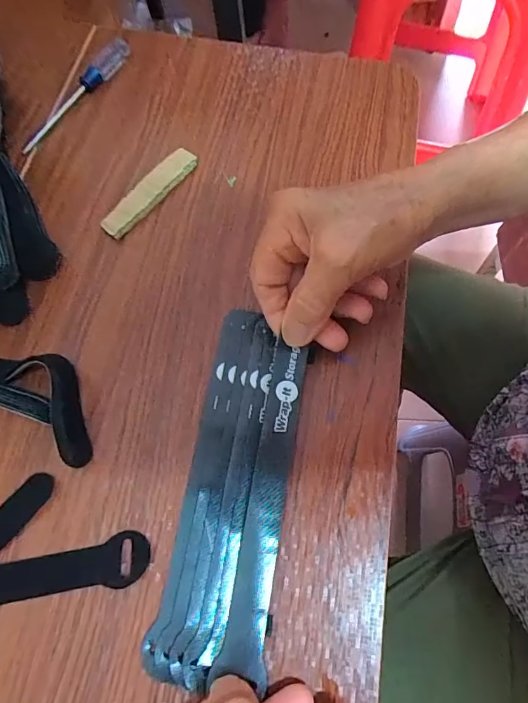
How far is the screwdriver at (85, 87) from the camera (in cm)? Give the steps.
Edge pixels: (126, 41), (23, 155)
Physical size parallel to the image plane ≈ 12.0 cm
Size in the image = √((126 - 23)² + (155 - 41)²) = 154 px
Focal length ≈ 420 px
Depth = focal length · physical size / size in the image = 420 · 12.0 / 154 = 32.7 cm
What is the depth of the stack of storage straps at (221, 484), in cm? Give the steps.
Edge pixels: (248, 310), (201, 693)
Physical size parallel to the image plane ≈ 21.5 cm
Size in the image = √((248 - 201)² + (693 - 310)²) = 386 px
Depth = focal length · physical size / size in the image = 420 · 21.5 / 386 = 23.4 cm
